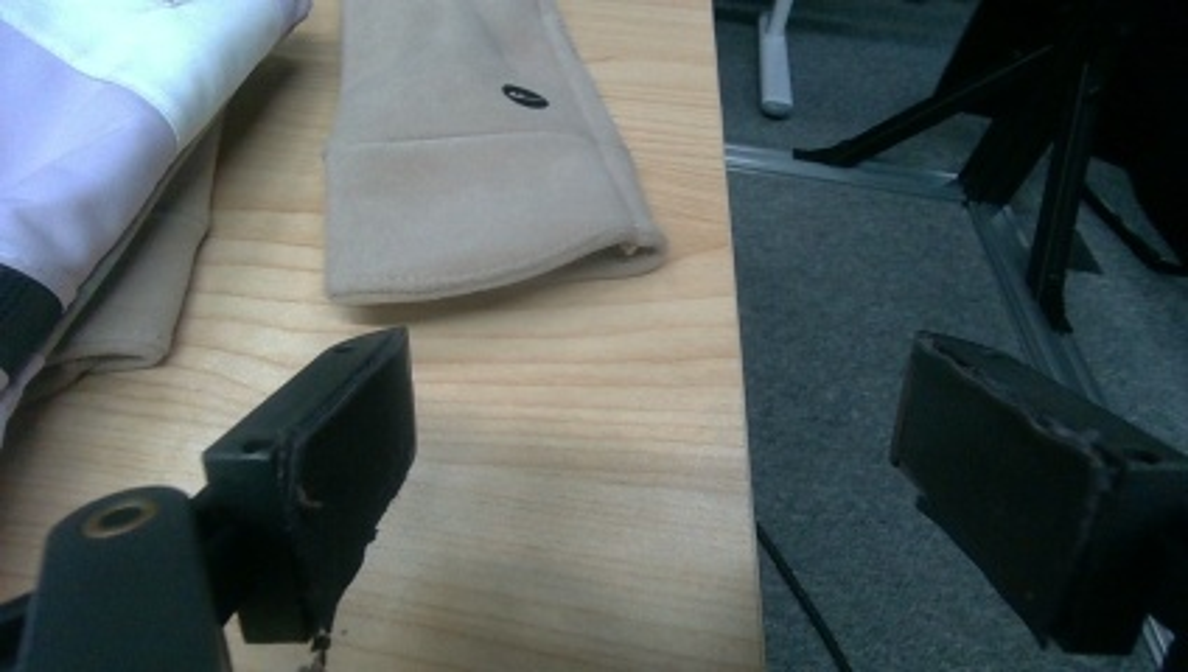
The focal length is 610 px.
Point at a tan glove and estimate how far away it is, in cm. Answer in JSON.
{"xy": [469, 169], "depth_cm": 15.9}
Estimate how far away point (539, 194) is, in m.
0.155
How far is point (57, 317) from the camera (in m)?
0.116
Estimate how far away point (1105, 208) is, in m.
1.134
